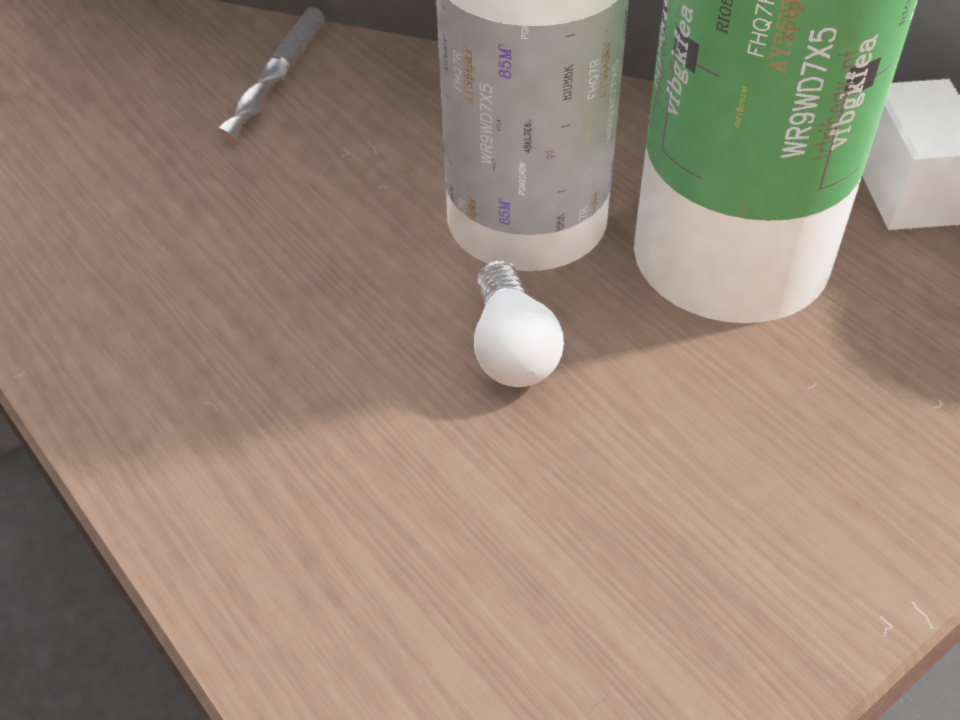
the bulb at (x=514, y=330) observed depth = 293 millimeters
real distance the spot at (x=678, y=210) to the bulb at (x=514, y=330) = 58 millimeters
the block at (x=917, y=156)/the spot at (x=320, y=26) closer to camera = the block at (x=917, y=156)
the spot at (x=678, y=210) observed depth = 306 millimeters
